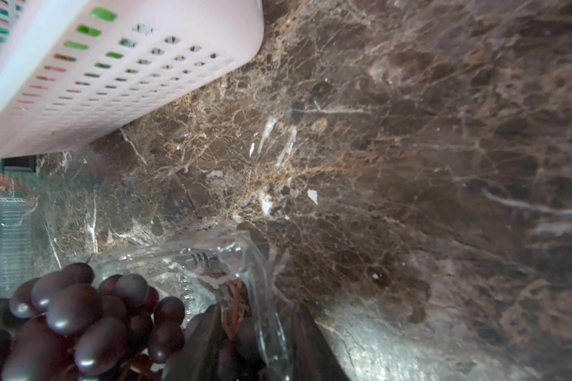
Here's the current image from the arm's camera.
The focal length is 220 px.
(1) gripper has to go right for the white basket near <184, 31>? (yes/no)
Solution: no
(2) How far forward, along the gripper's axis, is the white basket near <184, 31> from the tips of the jaws (m)? Leave out the unit.
Solution: 0.046
(3) Determine the vertical component, in the gripper camera image, of the white basket near <184, 31>'s offset from the gripper's pointing line. [m] Leave out the unit. Positive means down.
Solution: -0.100
